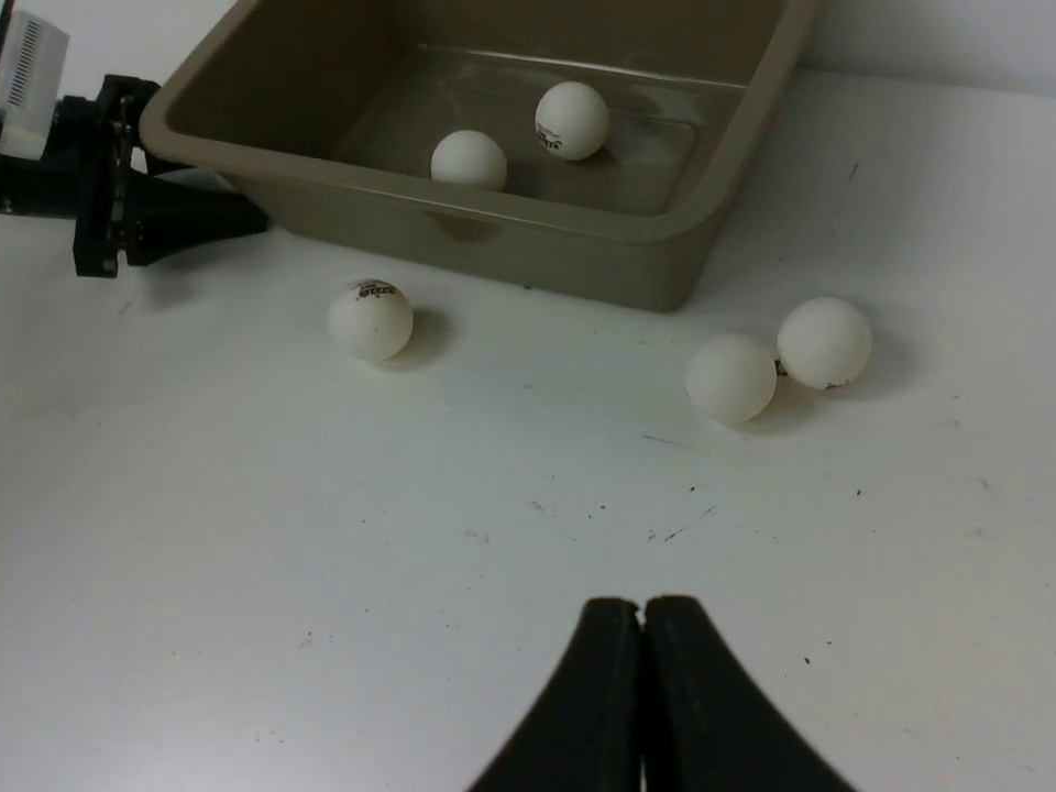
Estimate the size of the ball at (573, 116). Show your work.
True size ≈ 4.1 cm
Edge pixels: (573, 81), (573, 160)
Size in the image = 160 − 81 = 79 px
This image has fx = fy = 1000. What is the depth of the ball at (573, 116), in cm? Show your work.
Depth = focal length × true size ÷ size in the image = 1000 × 4.1 ÷ 79 = 51.9 cm
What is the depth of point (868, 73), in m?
0.56
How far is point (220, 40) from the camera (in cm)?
51.8
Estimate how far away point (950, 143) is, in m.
0.52
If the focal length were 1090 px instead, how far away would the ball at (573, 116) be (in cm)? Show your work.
Depth = focal length × true size ÷ size in the image = 1090 × 4.1 ÷ 79 = 56.6 cm
